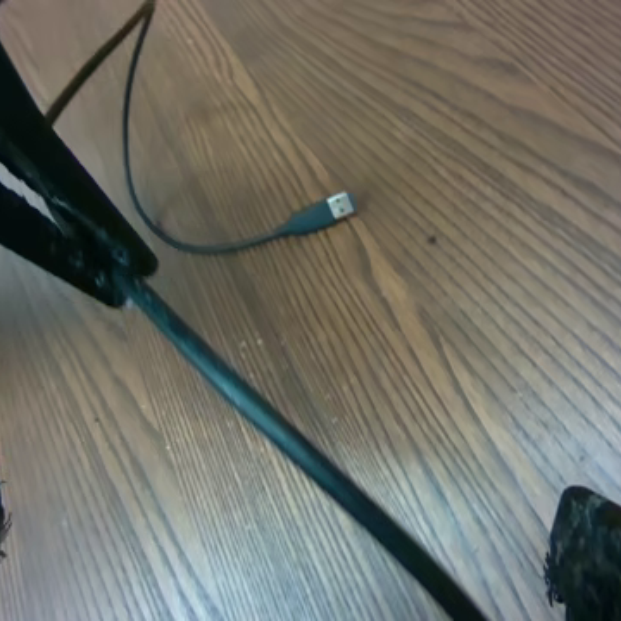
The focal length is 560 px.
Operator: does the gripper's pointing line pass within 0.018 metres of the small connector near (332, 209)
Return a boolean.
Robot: false
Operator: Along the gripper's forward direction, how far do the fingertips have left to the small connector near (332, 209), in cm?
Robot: That'd be 25 centimetres.
